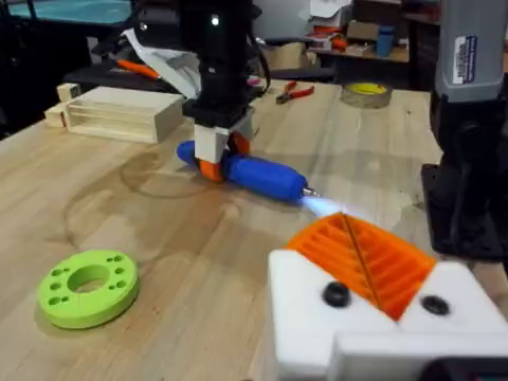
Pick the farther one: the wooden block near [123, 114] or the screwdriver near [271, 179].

wooden block

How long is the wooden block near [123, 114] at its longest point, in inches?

8.1

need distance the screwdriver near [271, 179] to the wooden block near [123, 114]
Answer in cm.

31.8

